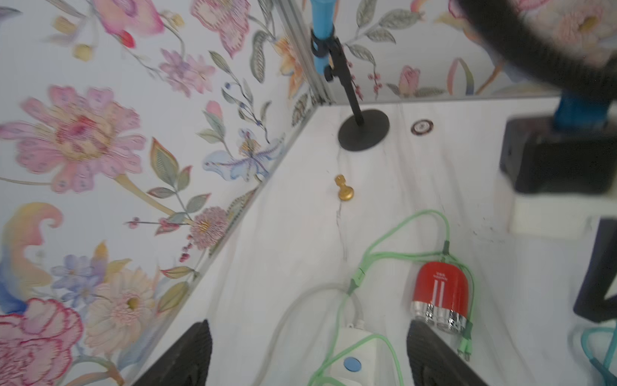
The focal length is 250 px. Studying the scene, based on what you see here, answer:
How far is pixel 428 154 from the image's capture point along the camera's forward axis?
0.447m

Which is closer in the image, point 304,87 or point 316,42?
point 316,42

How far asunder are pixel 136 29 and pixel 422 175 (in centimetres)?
51.5

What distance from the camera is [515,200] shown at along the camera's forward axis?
0.098m

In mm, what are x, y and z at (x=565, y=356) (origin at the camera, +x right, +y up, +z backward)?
(246, -146, -238)

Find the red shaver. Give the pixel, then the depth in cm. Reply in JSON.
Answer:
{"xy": [443, 296], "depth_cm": 28.1}

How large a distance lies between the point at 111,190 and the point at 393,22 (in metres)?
0.601

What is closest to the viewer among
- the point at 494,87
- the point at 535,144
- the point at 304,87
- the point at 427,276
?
the point at 535,144

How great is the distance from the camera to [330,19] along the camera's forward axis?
39.8 cm

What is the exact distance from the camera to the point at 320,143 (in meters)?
0.598

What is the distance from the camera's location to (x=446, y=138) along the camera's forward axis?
1.475 ft

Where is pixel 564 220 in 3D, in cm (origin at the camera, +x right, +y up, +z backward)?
(9.8, -1.0, -9.6)

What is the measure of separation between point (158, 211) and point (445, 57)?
2.071 feet

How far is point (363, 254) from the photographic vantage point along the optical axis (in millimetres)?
386

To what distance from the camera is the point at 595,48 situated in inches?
15.78

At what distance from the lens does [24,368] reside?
35.2 centimetres

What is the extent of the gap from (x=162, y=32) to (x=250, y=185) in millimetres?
320

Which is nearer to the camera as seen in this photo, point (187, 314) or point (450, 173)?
point (450, 173)

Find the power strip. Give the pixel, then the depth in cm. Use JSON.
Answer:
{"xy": [354, 359], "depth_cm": 28.0}
